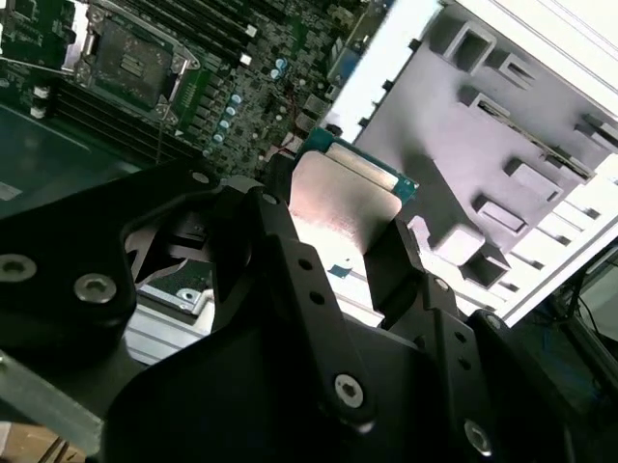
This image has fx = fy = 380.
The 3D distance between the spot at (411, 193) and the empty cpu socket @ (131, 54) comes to 295 mm.
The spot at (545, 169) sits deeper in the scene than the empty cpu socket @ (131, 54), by 52 mm.
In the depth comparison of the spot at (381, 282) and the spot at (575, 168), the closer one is the spot at (381, 282).
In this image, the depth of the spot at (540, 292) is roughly 467 mm.
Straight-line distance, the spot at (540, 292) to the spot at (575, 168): 183 mm.
